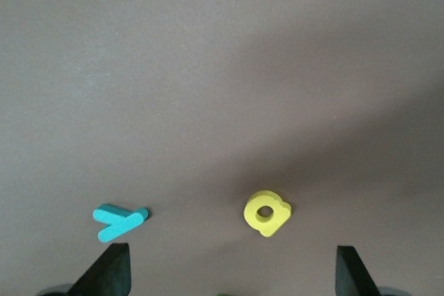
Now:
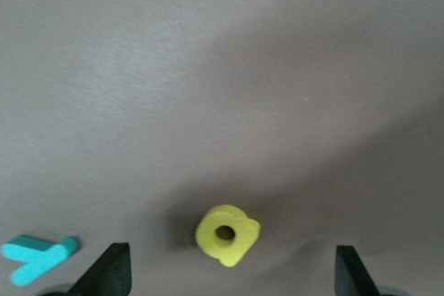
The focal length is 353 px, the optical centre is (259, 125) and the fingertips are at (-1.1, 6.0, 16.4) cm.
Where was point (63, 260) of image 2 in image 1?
[138, 224]
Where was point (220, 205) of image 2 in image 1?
[262, 190]
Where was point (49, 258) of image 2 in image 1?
[127, 222]
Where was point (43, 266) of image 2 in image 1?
[123, 228]
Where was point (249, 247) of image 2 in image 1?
[283, 222]
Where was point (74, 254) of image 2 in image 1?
[146, 220]
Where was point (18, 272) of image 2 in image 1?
[103, 232]
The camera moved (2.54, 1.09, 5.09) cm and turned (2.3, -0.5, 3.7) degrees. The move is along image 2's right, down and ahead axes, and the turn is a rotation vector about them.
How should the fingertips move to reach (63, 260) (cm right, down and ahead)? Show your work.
In image 1: (138, 224)
Lens distortion: small
With the camera's turn undone = (138, 224) rotated by (-2.3, 0.5, -3.7) degrees = (147, 247)
Shift in x = 147 − 63 = 84 px
Pixels from centre = 147 − 259 = -112 px
Depth = (focal length × move right − pixels from centre × move ahead) ÷ shift = (353 × 2.54 − (-112) × 5.09) ÷ 84 = (896.62 − (-570.08)) ÷ 84 = 1466.7 ÷ 84 = 17.5 cm
Right of the camera ≈ -9.9 cm
Down from the camera ≈ 6.8 cm
Offset = (right, down, depth) − fingertips = (-9.9, 6.8, 17.5) − (-1.1, 6.0, 16.4) = (-8.8, 0.8, 1.1) cm
Is that point where the fingertips would close? no
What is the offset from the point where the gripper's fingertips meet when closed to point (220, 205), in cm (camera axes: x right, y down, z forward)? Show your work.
In image 1: (262, 190)
Lens distortion: small
With the camera's turn undone = (262, 190) rotated by (-2.3, 0.5, -3.7) degrees = (270, 204)
Shift in x = 270 − 220 = 50 px
Pixels from centre = 270 − 259 = 11 px
Depth = (focal length × move right − pixels from centre × move ahead) ÷ shift = (353 × 2.54 − 11 × 5.09) ÷ 50 = (896.62 − 55.99) ÷ 50 = 840.63 ÷ 50 = 16.8 cm
Right of the camera = (x − centre x) × depth ÷ focal length = (220 − 259) × 16.8 ÷ 353 = -1.9 cm
Down from the camera = (y − centre y) × depth ÷ focal length = (205 − 125) × 16.8 ÷ 353 = 3.8 cm
Offset = (right, down, depth) − fingertips = (-1.9, 3.8, 16.8) − (-1.1, 6.0, 16.4) = (-0.8, -2.2, 0.4) cm
Is that point where the fingertips would close? no
